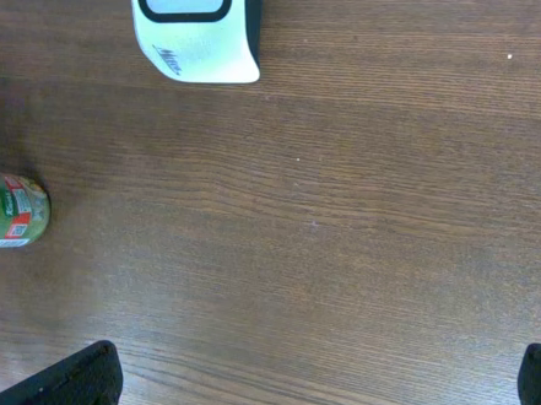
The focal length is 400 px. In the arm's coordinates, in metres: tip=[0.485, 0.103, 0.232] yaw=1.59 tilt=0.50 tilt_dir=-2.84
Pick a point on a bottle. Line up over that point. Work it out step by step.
Bottle: pixel (3, 211)
Spot straight below the gripper: (361, 276)
Error right in the picture ~ -0.294 m
Error up in the picture ~ 0.053 m
Picture right, in the arm's axes = (cos(yaw), sin(yaw)) = (cos(1.59), sin(1.59)) = (-0.019, 1.000)
Picture up, in the arm's axes = (-sin(yaw), cos(yaw)) = (-1.000, -0.019)
Move = error right * picture right + error up * picture up = -0.294 * (-0.019, 1.000) + 0.053 * (-1.000, -0.019) = (-0.047, -0.295) m
Target = tip + move = (0.485, 0.103) + (-0.047, -0.295) = (0.438, -0.192) m
Length of the move = sqrt((-0.047)**2 + (-0.295)**2) = 0.299 m
Already lined up (within 0.02 m)? 0.299 >= 0.02, so no
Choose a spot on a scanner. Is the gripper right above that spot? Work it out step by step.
Scanner: pixel (196, 37)
Spot straight below the gripper: (361, 276)
Error right in the picture ~ -0.120 m
Error up in the picture ~ 0.181 m
Picture right, in the arm's axes = (cos(yaw), sin(yaw)) = (cos(1.59), sin(1.59)) = (-0.019, 1.000)
Picture up, in the arm's axes = (-sin(yaw), cos(yaw)) = (-1.000, -0.019)
Move = error right * picture right + error up * picture up = -0.120 * (-0.019, 1.000) + 0.181 * (-1.000, -0.019) = (-0.179, -0.123) m
Target = tip + move = (0.485, 0.103) + (-0.179, -0.123) = (0.306, -0.020) m
Length of the move = sqrt((-0.179)**2 + (-0.123)**2) = 0.217 m
Lined up (within 0.02 m)? 0.217 >= 0.02, so no
